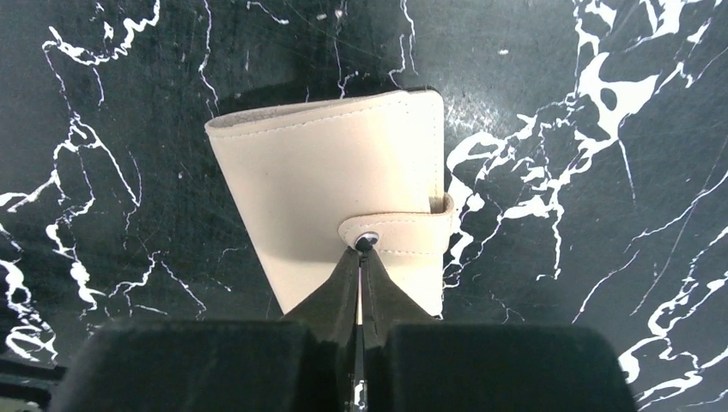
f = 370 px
depth to point [578, 92]: 128 mm
point [154, 279] depth from viewpoint: 185 mm
depth reading for point [579, 132]: 137 mm
point [632, 225] → point [579, 132] length: 57 mm
point [632, 225] vs point [44, 328] farther: point [44, 328]
